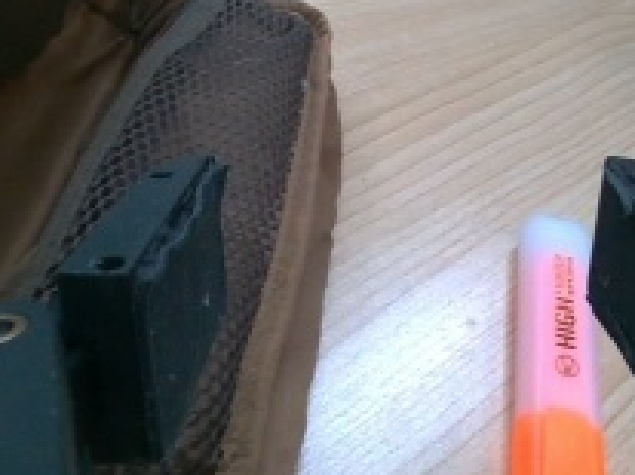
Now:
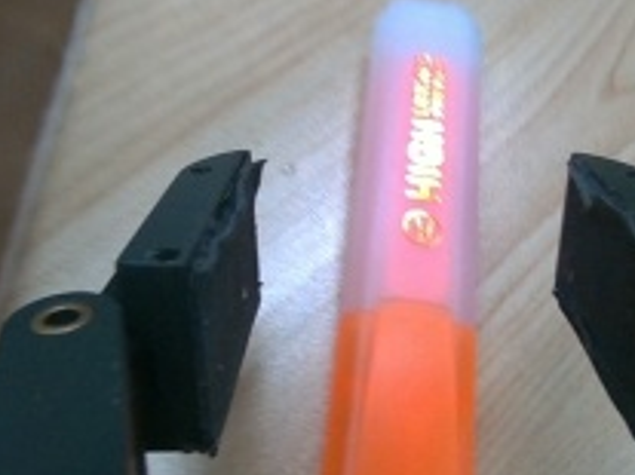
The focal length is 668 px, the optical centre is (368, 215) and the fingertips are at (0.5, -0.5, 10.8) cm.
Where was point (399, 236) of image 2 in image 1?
[553, 369]
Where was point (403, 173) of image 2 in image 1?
[551, 330]
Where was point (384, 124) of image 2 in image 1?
[535, 296]
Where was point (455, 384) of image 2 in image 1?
[596, 460]
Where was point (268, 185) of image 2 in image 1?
[453, 333]
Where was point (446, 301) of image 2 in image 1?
[586, 411]
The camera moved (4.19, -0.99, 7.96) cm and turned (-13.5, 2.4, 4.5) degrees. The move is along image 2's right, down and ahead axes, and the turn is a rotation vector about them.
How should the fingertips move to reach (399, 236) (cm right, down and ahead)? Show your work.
Same point in image 1: (553, 369)
Lens distortion: small
Without the rotation = (553, 369) rotated by (13.5, -2.4, -4.5) degrees = (524, 195)
Parallax in x = 524 − 399 = 125 px
Pixels from centre = 524 − 368 = 156 px
Depth = (focal length × move right − pixels from centre × move ahead) ÷ parallax = (668 × 4.19 − 156 × 7.96) ÷ 125 = (2798.92 − 1241.76) ÷ 125 = 1557.16 ÷ 125 = 12.5 cm
Right of the camera = (x − centre x) × depth ÷ focal length = (399 − 368) × 12.5 ÷ 668 = 0.6 cm
Down from the camera = (y − centre y) × depth ÷ focal length = (236 − 215) × 12.5 ÷ 668 = 0.4 cm
From the fingertips = (right, down, depth) − fingertips = (0.6, 0.4, 12.5) − (0.5, -0.5, 10.8) = (0.1, 0.9, 1.7) cm
Between the fingers? maybe
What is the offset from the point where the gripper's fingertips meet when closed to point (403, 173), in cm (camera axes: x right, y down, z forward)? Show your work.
Same point in image 1: (551, 330)
Lens distortion: small
Without the rotation = (551, 330) rotated by (13.5, -2.4, -4.5) degrees = (522, 158)
Parallax in x = 522 − 403 = 119 px
Pixels from centre = 522 − 368 = 154 px
Depth = (focal length × move right − pixels from centre × move ahead) ÷ parallax = (668 × 4.19 − 154 × 7.96) ÷ 119 = (2798.92 − 1225.84) ÷ 119 = 1573.08 ÷ 119 = 13.2 cm
Right of the camera = (x − centre x) × depth ÷ focal length = (403 − 368) × 13.2 ÷ 668 = 0.7 cm
Down from the camera = (y − centre y) × depth ÷ focal length = (173 − 215) × 13.2 ÷ 668 = -0.8 cm
From the fingertips = (right, down, depth) − fingertips = (0.7, -0.8, 13.2) − (0.5, -0.5, 10.8) = (0.2, -0.3, 2.4) cm
Between the fingers? no
